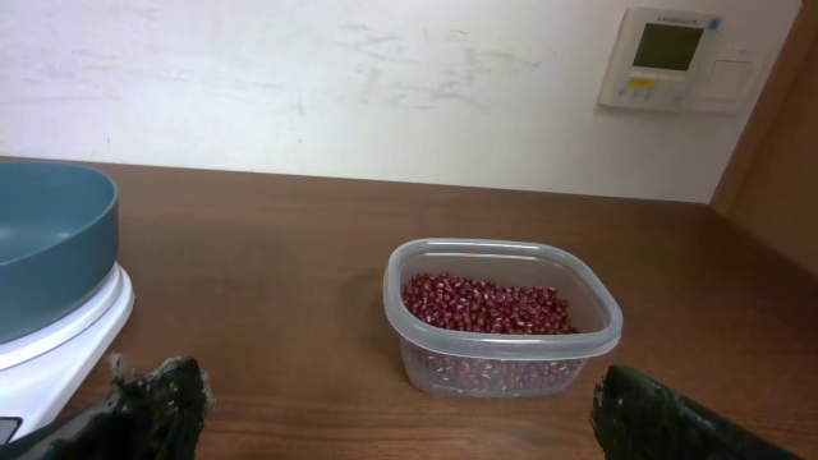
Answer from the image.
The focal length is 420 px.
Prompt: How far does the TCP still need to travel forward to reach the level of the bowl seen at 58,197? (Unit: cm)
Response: Still 24.0 centimetres.

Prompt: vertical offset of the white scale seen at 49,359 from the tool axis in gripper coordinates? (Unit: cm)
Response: It's 11.4 centimetres down.

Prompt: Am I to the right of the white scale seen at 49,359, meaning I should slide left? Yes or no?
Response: Yes.

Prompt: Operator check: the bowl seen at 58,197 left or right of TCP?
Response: From what I can see, left.

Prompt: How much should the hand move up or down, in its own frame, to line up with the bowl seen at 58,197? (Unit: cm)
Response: Go 4.3 centimetres down.

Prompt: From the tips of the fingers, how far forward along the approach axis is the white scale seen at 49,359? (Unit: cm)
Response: Roughly 13.1 centimetres.

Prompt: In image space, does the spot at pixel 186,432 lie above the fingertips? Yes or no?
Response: No.

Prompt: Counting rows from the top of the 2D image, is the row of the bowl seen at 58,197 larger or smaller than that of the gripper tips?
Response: The row number is smaller for the bowl seen at 58,197.

